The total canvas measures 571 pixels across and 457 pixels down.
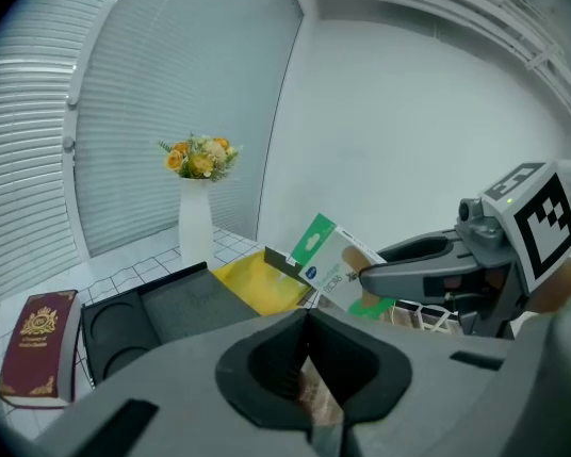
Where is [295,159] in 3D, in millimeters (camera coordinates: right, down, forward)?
(67, -503, 1113)

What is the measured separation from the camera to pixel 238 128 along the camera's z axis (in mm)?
822

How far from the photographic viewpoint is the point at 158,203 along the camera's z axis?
551 mm

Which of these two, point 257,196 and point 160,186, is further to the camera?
point 257,196

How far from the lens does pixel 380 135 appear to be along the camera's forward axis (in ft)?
2.813

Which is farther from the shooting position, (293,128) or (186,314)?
(293,128)

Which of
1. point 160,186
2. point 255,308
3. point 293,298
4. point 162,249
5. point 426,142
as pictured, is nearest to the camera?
point 255,308

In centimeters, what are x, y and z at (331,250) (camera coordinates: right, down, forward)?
(4.6, 2.2, 15.5)

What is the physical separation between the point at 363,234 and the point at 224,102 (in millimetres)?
1165

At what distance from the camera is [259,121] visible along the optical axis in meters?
0.964

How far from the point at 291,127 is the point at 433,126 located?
984 millimetres

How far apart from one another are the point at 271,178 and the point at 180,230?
94.0cm

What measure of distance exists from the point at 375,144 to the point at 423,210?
1.822 ft

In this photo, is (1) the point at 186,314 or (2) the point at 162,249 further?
(2) the point at 162,249

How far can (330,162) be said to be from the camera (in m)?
1.029

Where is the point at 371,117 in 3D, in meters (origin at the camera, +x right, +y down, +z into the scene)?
(0.544, -0.738, 0.846)

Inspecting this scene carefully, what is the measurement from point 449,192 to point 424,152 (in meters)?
0.319

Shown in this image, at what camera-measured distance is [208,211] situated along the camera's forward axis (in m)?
0.404

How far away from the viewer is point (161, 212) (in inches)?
22.55

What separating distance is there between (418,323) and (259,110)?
222.7 centimetres

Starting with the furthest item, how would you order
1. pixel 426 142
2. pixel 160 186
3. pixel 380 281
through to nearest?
1. pixel 426 142
2. pixel 160 186
3. pixel 380 281

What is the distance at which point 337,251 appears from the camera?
15.3cm

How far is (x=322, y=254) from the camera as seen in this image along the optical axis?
0.523 ft
